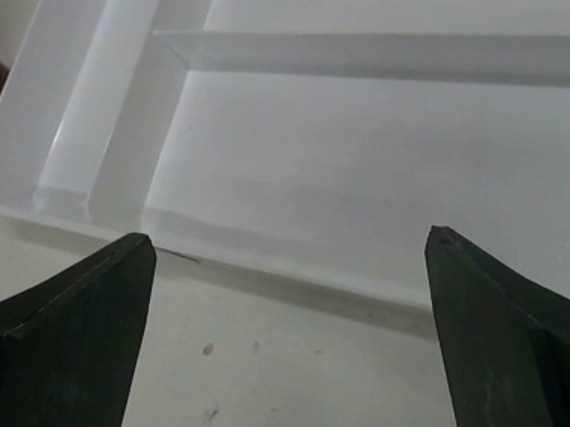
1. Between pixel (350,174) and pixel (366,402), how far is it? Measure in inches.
Around 3.6 in.
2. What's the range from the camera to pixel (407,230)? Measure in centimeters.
Around 23.9 cm.
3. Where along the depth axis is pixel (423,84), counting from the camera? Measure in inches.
Around 9.9 in.
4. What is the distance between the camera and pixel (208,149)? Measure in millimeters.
Around 298 mm.
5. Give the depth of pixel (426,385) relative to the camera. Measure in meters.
Around 0.222 m.
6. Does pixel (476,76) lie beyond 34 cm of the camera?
No.
